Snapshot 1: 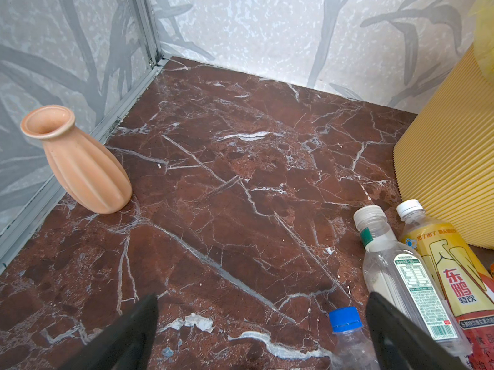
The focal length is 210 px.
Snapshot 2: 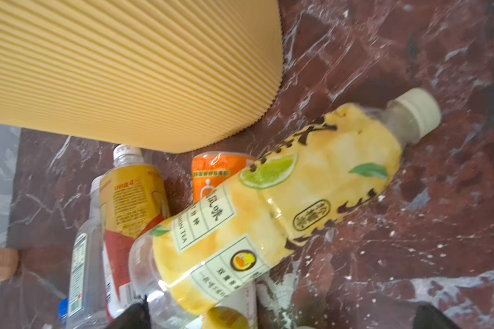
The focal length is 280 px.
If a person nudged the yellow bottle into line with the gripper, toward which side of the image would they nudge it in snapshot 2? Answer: Left.
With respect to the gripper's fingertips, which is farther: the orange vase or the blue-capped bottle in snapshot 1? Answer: The orange vase.
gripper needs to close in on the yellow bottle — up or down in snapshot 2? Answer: Up.
